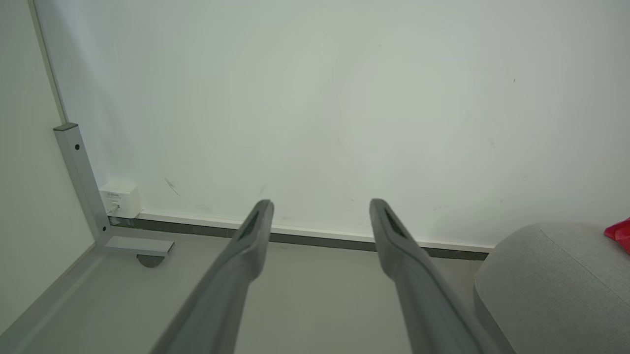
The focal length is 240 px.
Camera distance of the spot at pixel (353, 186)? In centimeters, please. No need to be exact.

I'd say 72 centimeters.

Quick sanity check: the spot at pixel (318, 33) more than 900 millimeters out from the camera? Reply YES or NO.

NO

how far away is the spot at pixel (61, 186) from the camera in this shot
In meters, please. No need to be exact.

I'd say 0.48 meters.

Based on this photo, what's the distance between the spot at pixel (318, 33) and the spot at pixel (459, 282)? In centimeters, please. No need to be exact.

Close to 83 centimeters.

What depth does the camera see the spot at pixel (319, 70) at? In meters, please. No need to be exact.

Somewhere near 0.56 meters.

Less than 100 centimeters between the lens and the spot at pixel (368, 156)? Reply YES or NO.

YES

